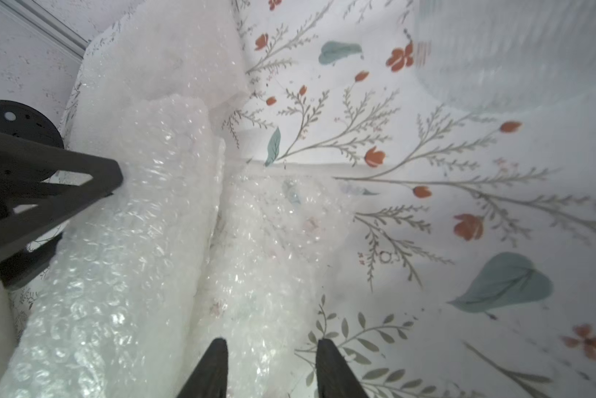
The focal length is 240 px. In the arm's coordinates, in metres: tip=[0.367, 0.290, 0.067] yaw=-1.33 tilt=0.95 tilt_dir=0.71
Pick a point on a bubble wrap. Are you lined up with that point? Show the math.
Bubble wrap: pixel (285, 217)
Where the gripper would land if lowered vertically: (321, 342)
Gap right in the image: about -0.020 m
Gap up in the image: about 0.070 m
Image right, in the arm's axes = (cos(yaw), sin(yaw)) = (cos(-1.33), sin(-1.33)) = (0.238, -0.971)
Image up, in the arm's axes = (-sin(yaw), cos(yaw)) = (0.971, 0.238)
Move = gap right * image right + gap up * image up = -0.020 * (0.238, -0.971) + 0.070 * (0.971, 0.238) = (0.063, 0.036) m
Goal = tip + move = (0.367, 0.290) + (0.063, 0.036) = (0.430, 0.326) m
Distance to move = sqrt(0.063^2 + 0.036^2) = 0.073 m
Lined up (within 0.02 m)? 0.073 >= 0.02, so no
